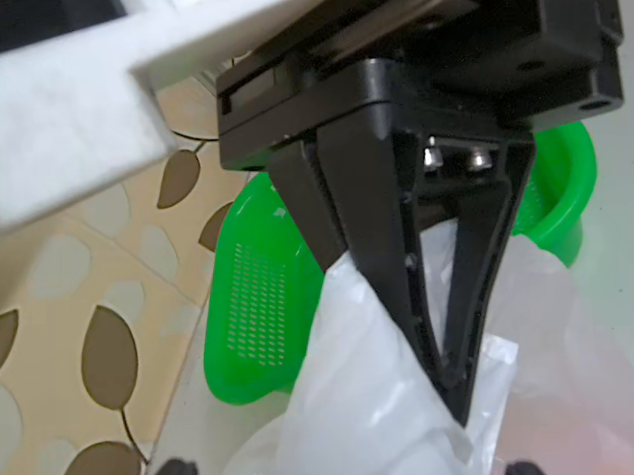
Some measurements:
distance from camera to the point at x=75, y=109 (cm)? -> The depth is 7.9 centimetres.
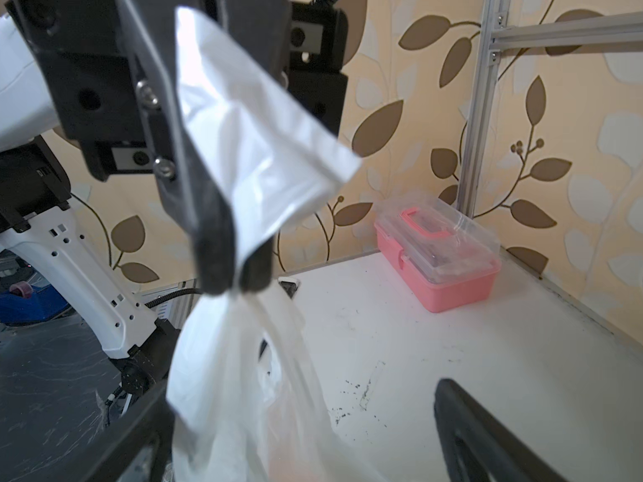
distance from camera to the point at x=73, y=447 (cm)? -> The depth is 42.5 centimetres.
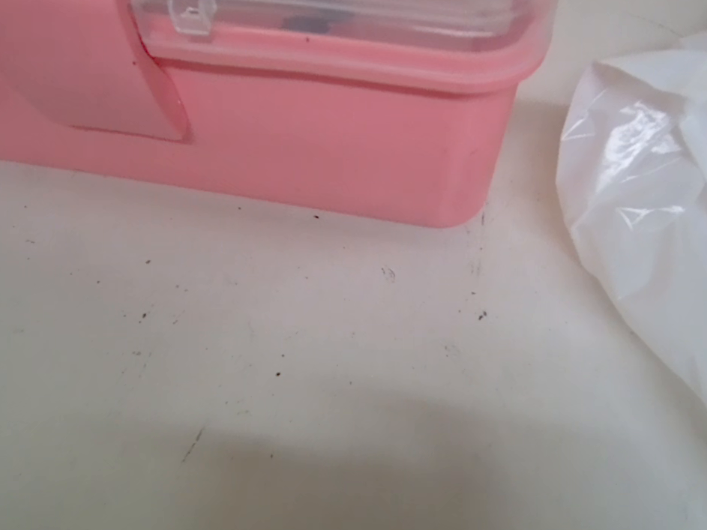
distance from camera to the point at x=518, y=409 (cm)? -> The depth is 15.2 centimetres.
